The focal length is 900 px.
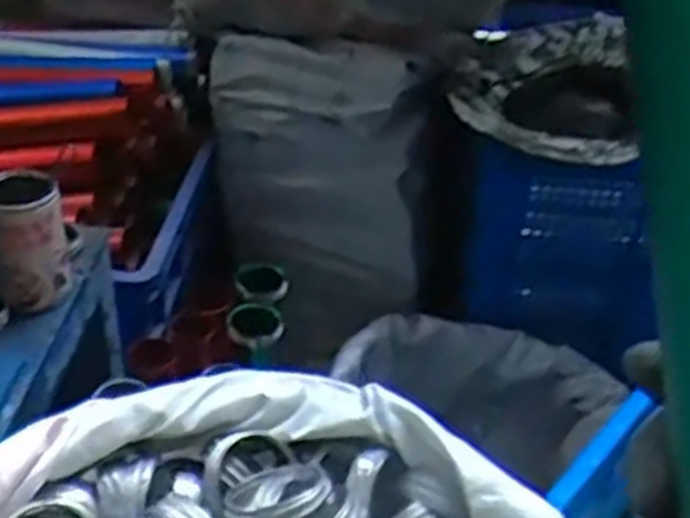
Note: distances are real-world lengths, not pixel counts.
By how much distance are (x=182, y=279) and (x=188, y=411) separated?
577 millimetres

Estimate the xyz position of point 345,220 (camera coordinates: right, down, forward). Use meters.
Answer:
(0.000, -0.051, 1.184)

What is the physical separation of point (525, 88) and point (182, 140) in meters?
0.446

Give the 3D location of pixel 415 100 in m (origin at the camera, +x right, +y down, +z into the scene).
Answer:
(0.084, -0.188, 1.074)

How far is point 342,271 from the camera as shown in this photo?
1.218 meters

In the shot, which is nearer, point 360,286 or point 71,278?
point 71,278

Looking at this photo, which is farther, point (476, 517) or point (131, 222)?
point (131, 222)

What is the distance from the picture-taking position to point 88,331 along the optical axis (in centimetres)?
86.4

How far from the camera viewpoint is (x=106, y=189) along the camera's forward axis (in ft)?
3.459

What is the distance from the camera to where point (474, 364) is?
1.182 m

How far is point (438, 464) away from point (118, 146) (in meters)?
0.692

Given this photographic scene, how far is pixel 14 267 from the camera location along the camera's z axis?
756mm

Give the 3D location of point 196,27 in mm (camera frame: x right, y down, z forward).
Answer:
(-198, -309, 1195)

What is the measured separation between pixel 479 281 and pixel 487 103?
0.802ft

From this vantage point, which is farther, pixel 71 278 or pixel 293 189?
pixel 293 189

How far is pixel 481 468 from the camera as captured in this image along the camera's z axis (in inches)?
19.40

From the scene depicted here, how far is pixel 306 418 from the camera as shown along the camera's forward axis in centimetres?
53.5

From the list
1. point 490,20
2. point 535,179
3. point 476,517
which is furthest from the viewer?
point 490,20

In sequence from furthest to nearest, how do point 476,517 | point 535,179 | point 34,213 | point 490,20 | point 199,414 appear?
point 490,20, point 535,179, point 34,213, point 199,414, point 476,517

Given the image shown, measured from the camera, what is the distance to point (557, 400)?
1152mm

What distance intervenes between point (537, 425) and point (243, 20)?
65.5cm

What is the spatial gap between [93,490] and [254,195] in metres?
0.736

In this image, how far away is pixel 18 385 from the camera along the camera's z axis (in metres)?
0.704
